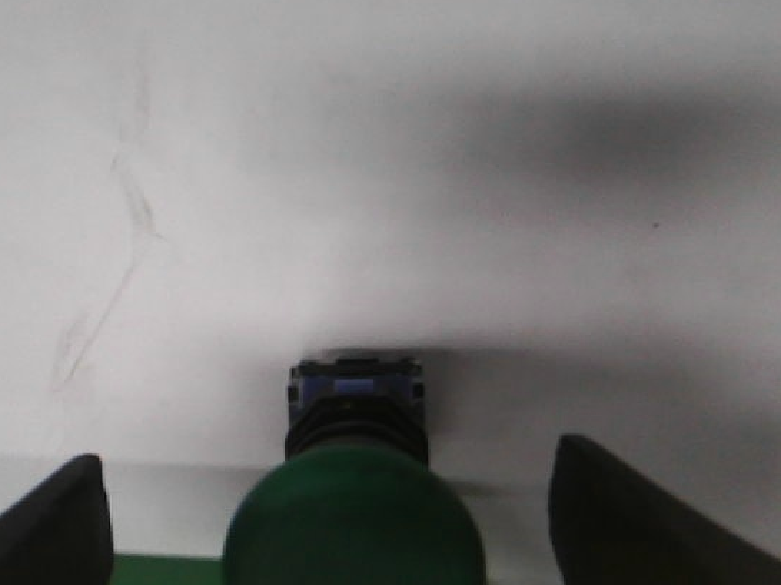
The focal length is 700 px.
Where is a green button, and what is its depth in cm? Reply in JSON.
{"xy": [354, 567], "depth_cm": 10.1}
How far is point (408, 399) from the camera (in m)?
0.161
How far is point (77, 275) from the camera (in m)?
0.177
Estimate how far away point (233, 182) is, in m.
0.172
